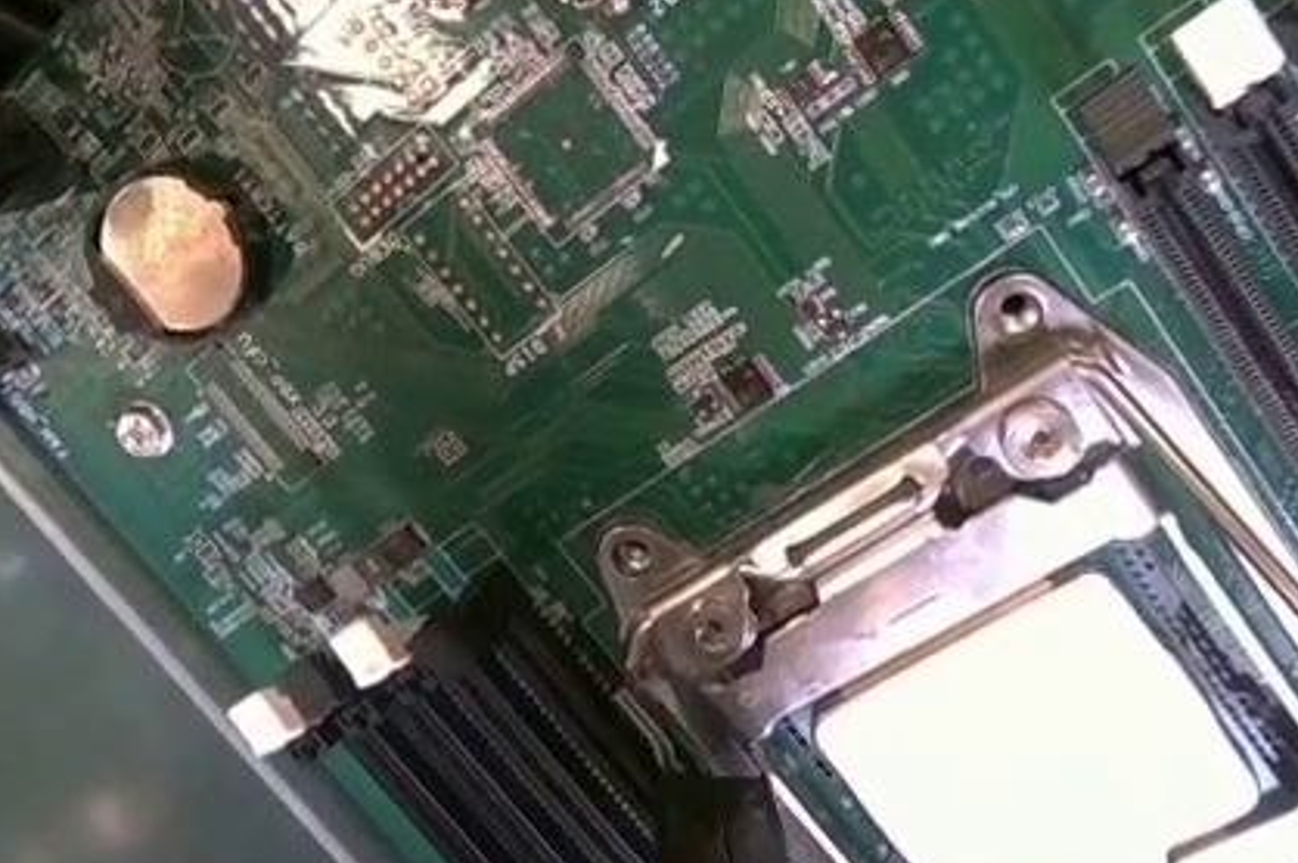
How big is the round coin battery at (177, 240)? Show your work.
Real span ≈ 2.1 cm
Opposite edges: (132, 177), (233, 319)
Span in the image = sqrt((233 - 132)^2 + (319 - 177)^2) = 174 px
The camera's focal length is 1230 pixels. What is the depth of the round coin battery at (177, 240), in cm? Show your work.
Depth = focal length * real span / span in the image = 1230 * 2.1 / 174 = 14.8 cm
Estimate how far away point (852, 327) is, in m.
0.142
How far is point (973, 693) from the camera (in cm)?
14.7
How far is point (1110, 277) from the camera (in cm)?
13.3
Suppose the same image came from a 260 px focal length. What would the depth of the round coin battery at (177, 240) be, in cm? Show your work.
Depth = focal length * real span / span in the image = 260 * 2.1 / 174 = 3.1 cm
